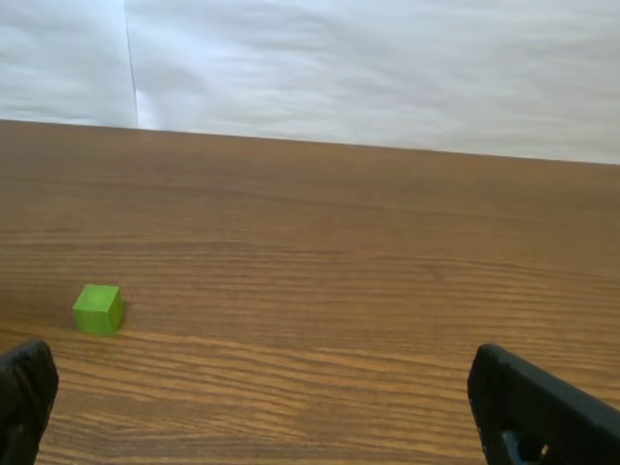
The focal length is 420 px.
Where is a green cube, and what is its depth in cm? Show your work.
Location: (97, 310)
Edge pixels: (98, 284), (98, 335)
Span in pixels = 335 - 284 = 51 px
True span ≈ 3.8 cm
Depth = focal length * true span / span in pixels = 420 * 3.8 / 51 = 31.3 cm
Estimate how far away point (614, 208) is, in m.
0.521
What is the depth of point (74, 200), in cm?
47.5
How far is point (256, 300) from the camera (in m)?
0.361
